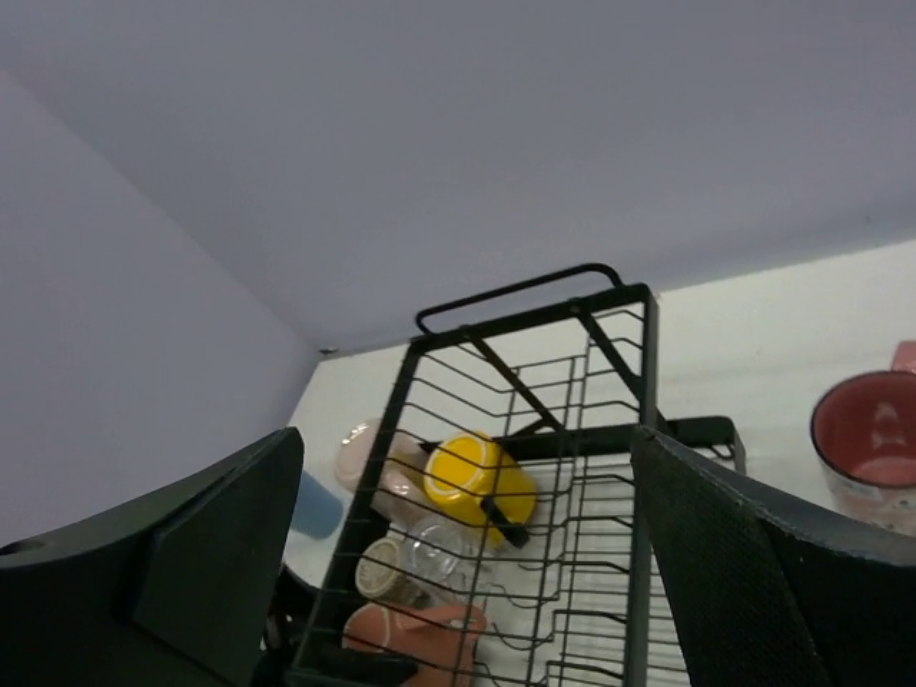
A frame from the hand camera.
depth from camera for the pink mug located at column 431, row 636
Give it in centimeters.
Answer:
about 46.0 centimeters
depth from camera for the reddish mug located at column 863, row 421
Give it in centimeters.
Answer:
about 37.6 centimeters
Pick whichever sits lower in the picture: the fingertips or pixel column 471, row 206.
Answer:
the fingertips
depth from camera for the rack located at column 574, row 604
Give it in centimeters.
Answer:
about 51.0 centimeters
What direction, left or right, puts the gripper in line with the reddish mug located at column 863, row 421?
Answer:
right
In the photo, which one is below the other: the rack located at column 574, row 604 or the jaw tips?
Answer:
the rack located at column 574, row 604
